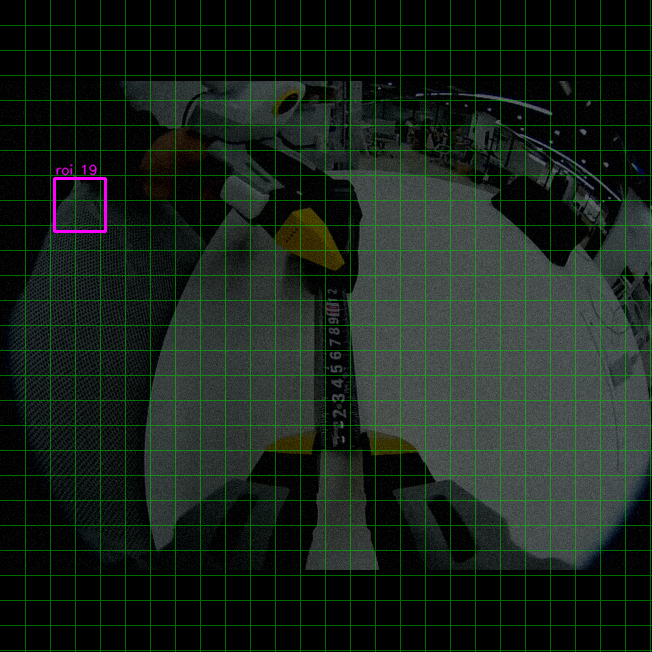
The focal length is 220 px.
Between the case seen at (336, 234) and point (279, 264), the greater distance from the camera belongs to point (279, 264).
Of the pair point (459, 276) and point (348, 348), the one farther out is point (459, 276).
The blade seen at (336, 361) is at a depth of 138 millimetres.
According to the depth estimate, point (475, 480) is 98 millimetres from the camera.
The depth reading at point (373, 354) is 155 millimetres.
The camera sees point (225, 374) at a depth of 148 millimetres.
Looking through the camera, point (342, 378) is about 132 millimetres away.
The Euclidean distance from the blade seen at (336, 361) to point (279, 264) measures 130 millimetres.
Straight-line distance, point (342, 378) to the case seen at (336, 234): 101 millimetres.
